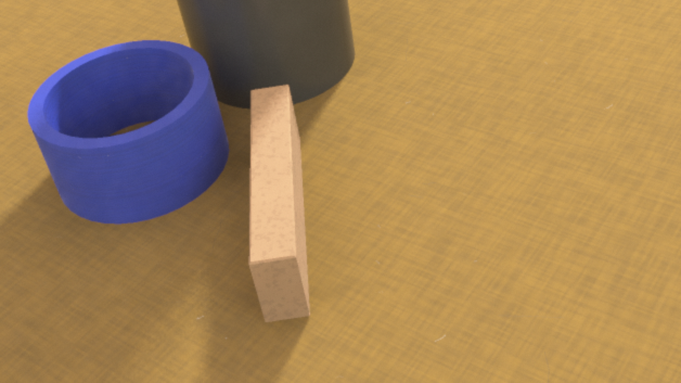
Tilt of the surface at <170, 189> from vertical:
0 degrees
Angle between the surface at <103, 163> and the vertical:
0 degrees
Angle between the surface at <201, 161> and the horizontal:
90 degrees
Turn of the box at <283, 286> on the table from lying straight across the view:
86 degrees
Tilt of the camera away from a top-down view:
49 degrees
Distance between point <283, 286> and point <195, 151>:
4.0 in
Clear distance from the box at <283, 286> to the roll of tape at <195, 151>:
0.7 in
